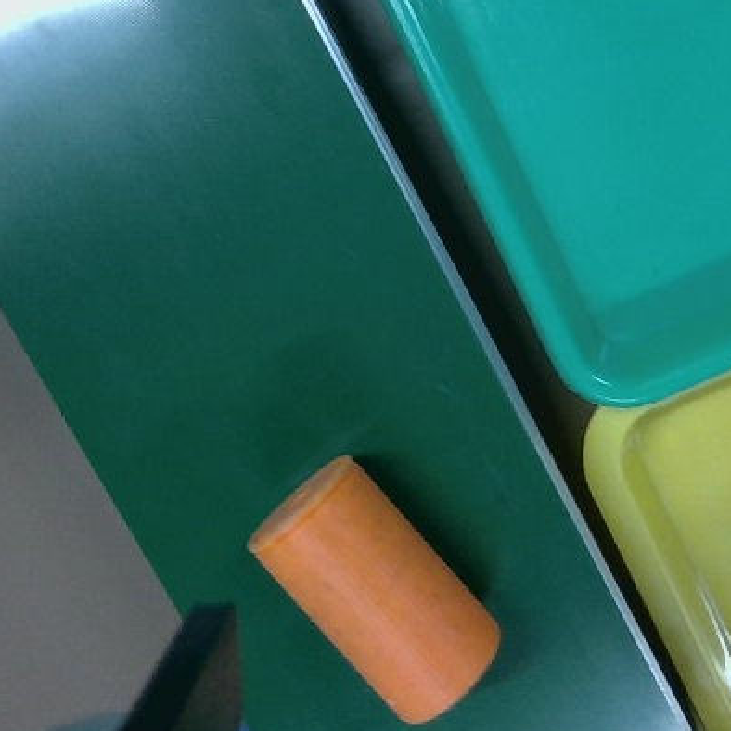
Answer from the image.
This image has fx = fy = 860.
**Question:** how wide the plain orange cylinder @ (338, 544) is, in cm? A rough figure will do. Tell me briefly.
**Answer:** Close to 4 cm.

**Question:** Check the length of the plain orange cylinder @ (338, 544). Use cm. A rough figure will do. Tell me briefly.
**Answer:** Probably 9 cm.

